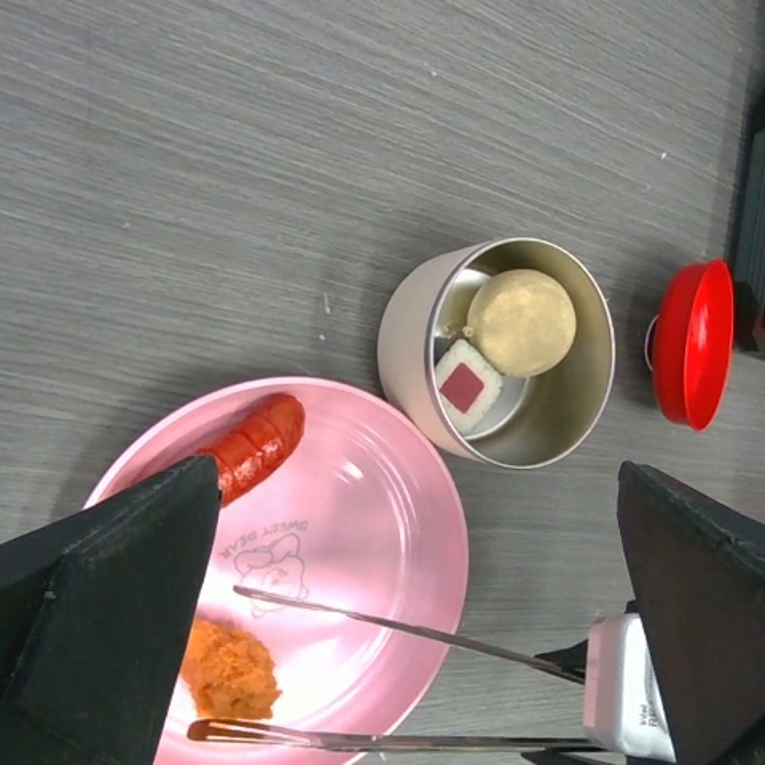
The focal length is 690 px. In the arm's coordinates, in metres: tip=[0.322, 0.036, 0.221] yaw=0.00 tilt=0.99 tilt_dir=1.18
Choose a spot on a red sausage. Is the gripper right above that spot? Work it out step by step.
Red sausage: at (255, 447)
Where the gripper would land: (213, 428)
Error right in the image ≈ 0.016 m
Error up in the image ≈ -0.009 m
Image right, in the arm's axes = (cos(yaw), sin(yaw)) = (cos(0.00), sin(0.00)) = (1.000, 0.000)
Image up, in the arm's axes = (-sin(yaw), cos(yaw)) = (0.000, 1.000)
Move = error right · image right + error up · image up = 0.016 · (1.000, 0.000) + (-0.009) · (0.000, 1.000) = (0.016, -0.009) m
Goal = tip + move = (0.322, 0.036) + (0.016, -0.009) = (0.338, 0.027) m
Length of the move = √(0.016² + (-0.009)²) = 0.018 m
Lined up (within 0.02 m)? 0.018 < 0.02, so yes
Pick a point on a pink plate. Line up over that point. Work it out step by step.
Pink plate: at (345, 534)
Where the gripper would land: (213, 428)
Error right in the image ≈ 0.071 m
Error up in the image ≈ -0.058 m
Image right, in the arm's axes = (cos(yaw), sin(yaw)) = (cos(0.00), sin(0.00)) = (1.000, 0.000)
Image up, in the arm's axes = (-sin(yaw), cos(yaw)) = (0.000, 1.000)
Move = error right · image right + error up · image up = 0.071 · (1.000, 0.000) + (-0.058) · (0.000, 1.000) = (0.071, -0.058) m
Goal = tip + move = (0.322, 0.036) + (0.071, -0.058) = (0.393, -0.022) m
Length of the move = √(0.071² + (-0.058)²) = 0.092 m
Lined up before the move (within 0.02 m)? 0.092 ≥ 0.02, so no
